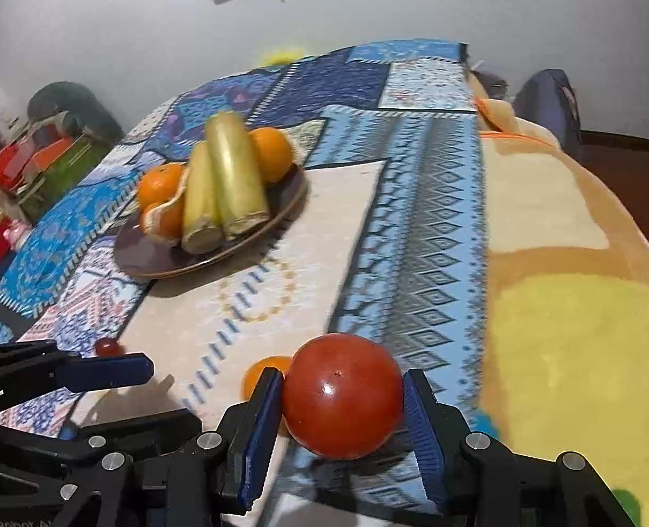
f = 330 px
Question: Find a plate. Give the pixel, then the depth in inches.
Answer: (156, 259), 10.5 inches

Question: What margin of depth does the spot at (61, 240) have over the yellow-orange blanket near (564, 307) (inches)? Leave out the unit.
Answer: 7.8

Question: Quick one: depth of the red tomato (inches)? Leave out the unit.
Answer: 3.8

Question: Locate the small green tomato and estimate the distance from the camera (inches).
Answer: not in this picture

